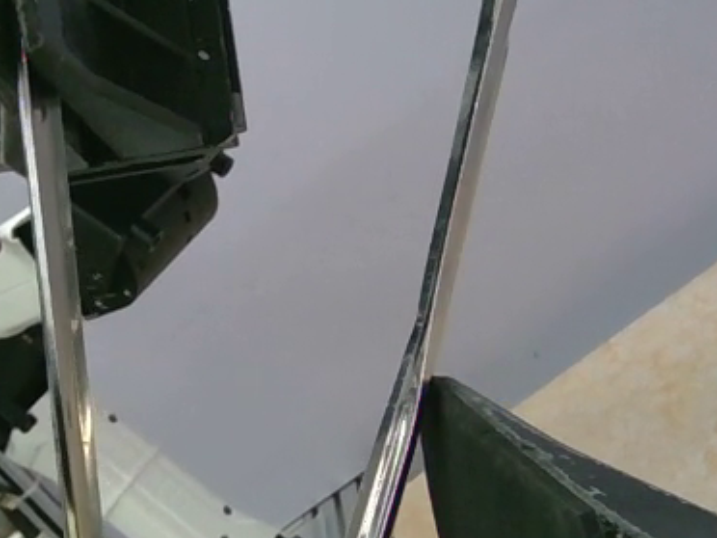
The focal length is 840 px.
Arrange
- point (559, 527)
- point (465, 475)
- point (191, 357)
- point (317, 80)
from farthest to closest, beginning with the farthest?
point (191, 357), point (317, 80), point (465, 475), point (559, 527)

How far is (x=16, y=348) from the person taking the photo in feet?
1.675

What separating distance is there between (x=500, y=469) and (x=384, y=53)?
2.329ft

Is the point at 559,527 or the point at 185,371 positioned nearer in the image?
the point at 559,527

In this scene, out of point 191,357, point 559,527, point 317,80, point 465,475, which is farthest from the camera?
point 191,357

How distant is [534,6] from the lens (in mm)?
795

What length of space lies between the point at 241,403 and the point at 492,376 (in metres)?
0.259

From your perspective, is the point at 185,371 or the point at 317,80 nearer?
the point at 317,80

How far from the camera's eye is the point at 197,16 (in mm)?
223

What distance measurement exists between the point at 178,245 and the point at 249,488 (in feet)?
1.899

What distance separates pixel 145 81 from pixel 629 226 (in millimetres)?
728

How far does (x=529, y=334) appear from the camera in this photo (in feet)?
2.889

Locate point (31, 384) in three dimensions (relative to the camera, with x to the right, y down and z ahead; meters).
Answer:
(-0.214, 0.076, 0.519)

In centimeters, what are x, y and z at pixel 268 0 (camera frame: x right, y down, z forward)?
(-8.3, -24.5, 76.0)

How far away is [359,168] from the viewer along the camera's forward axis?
0.813 m

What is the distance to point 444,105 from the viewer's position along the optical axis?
807 millimetres

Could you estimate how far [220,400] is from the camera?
0.859 metres

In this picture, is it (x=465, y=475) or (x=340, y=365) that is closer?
(x=465, y=475)

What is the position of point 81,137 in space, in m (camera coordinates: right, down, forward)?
(-0.068, -0.033, 0.199)

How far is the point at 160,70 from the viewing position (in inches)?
8.17

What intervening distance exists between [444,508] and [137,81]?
126mm

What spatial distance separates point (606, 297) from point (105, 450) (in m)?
0.538

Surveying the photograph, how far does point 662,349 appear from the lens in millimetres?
762
